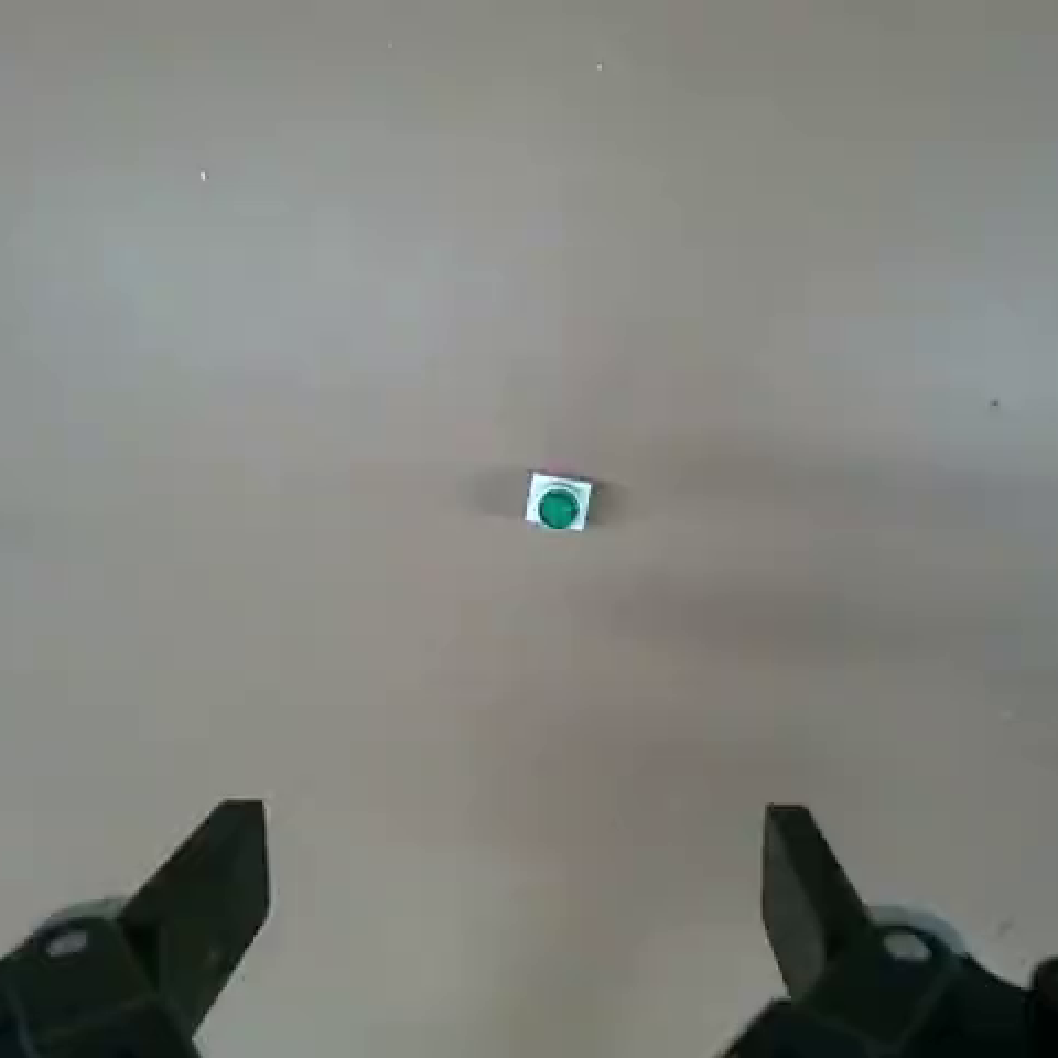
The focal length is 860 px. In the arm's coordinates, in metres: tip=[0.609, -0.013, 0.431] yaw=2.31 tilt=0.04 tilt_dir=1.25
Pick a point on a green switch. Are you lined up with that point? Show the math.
Green switch: pixel (556, 508)
Where the gripper would land: (549, 529)
Offset right in the image ≈ 0.004 m
Offset up in the image ≈ 0.012 m
Image right, in the arm's axes = (cos(yaw), sin(yaw)) = (cos(2.31), sin(2.31)) = (-0.674, 0.739)
Image up, in the arm's axes = (-sin(yaw), cos(yaw)) = (-0.739, -0.674)
Move = offset right × image right + offset up × image up = 0.004 × (-0.674, 0.739) + 0.012 × (-0.739, -0.674) = (-0.012, -0.005) m
New position = tip + move = (0.609, -0.013) + (-0.012, -0.005) = (0.597, -0.018) m
Length of the move = √((-0.012)² + (-0.005)²) = 0.013 m
Lined up (within 0.02 m)? 0.013 < 0.02, so yes
